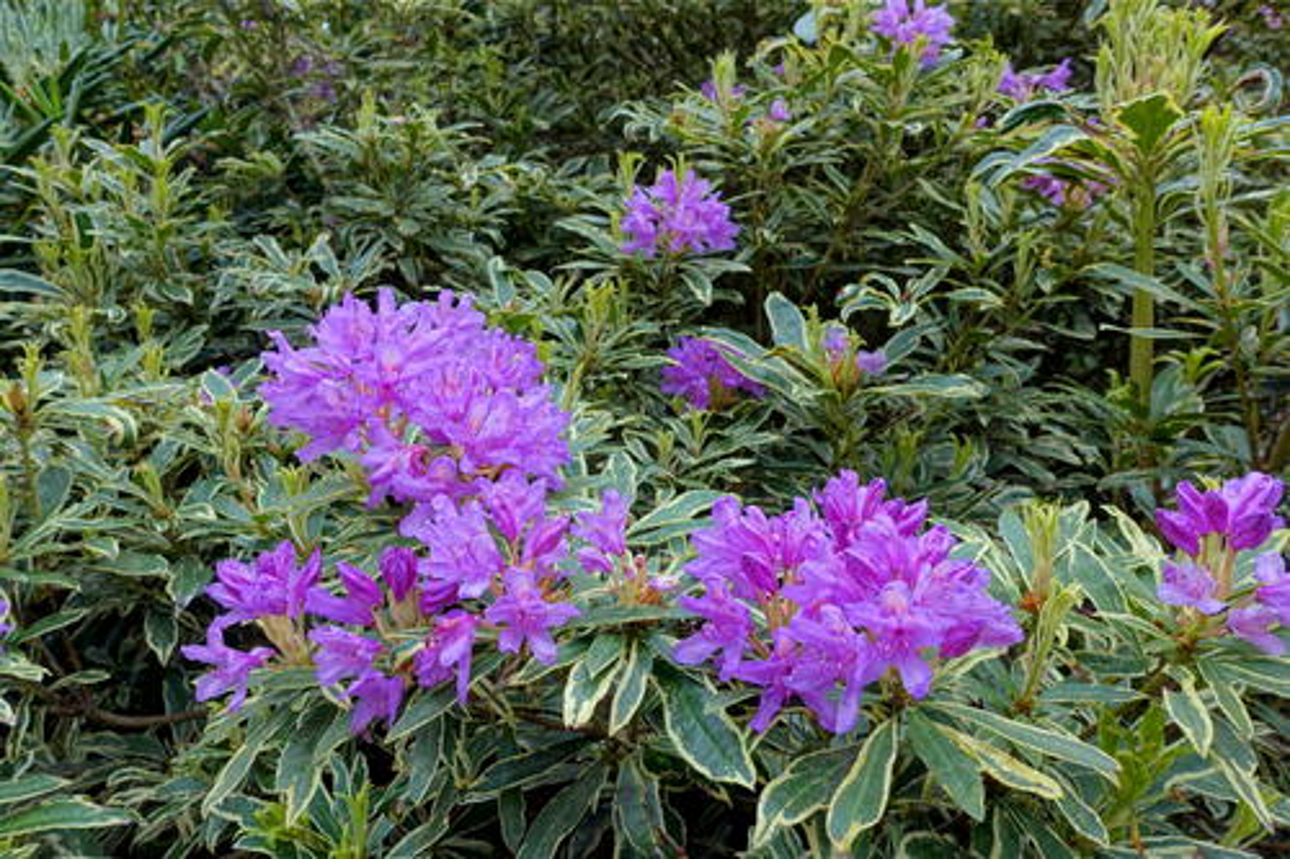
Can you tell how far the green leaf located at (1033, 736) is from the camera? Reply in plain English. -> That's 0.492 m.
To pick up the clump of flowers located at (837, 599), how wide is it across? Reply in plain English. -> About 0.141 m, judging by the image.
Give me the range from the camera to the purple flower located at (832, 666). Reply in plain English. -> Around 0.487 m.
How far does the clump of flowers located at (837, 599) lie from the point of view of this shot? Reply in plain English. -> I'd say 0.488 m.
